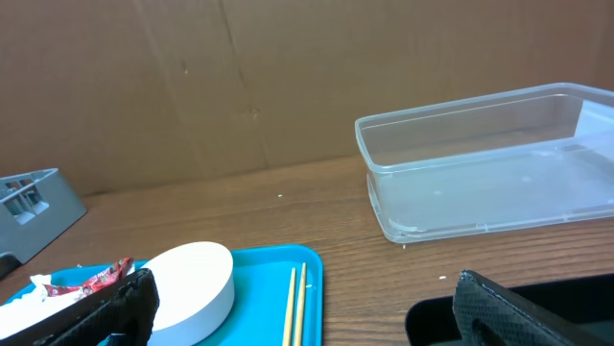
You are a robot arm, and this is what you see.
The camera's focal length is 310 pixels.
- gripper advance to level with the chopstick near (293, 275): 20.2 centimeters
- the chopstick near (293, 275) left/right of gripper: left
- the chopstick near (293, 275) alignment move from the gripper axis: left 1.4 centimeters / down 18.4 centimeters
